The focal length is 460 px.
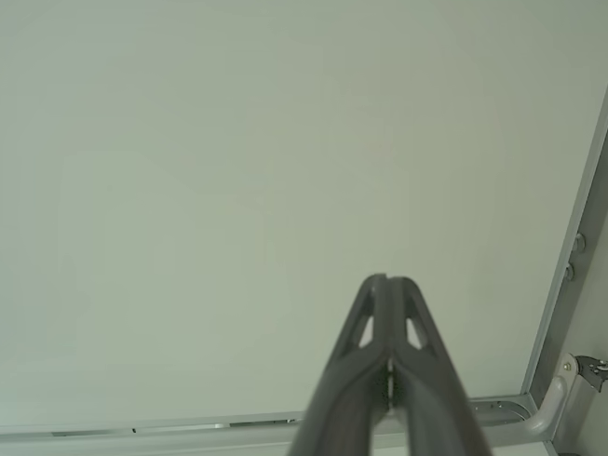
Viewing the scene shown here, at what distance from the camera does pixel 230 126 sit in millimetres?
687

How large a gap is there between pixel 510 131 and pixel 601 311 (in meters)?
0.387

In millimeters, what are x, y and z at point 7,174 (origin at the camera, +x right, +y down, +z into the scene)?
(-424, -76, 727)

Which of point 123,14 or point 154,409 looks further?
point 154,409

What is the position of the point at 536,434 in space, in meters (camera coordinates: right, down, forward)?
(0.448, 0.400, 0.809)

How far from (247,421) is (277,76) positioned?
69.9 centimetres

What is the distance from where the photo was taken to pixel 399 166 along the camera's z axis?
27.68 inches

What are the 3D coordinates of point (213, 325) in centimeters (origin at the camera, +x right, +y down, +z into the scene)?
(-16.1, 17.8, 85.8)

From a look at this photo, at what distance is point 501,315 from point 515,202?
24.7cm

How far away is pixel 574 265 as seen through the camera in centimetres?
85.0

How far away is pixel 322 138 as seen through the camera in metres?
0.689

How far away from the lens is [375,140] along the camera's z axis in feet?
2.252

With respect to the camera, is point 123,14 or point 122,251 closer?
point 123,14

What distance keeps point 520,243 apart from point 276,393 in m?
0.566

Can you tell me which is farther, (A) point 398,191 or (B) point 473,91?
(A) point 398,191

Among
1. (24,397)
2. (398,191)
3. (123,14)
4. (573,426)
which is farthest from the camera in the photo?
(24,397)

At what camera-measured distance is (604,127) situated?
653 mm

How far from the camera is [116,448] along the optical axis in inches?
35.15

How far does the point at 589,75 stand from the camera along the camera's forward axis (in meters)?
0.618

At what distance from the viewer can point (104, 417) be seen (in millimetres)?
992

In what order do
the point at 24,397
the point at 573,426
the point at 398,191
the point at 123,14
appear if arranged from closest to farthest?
1. the point at 123,14
2. the point at 398,191
3. the point at 573,426
4. the point at 24,397

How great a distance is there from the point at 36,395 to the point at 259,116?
72.8cm

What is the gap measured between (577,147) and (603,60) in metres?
0.131
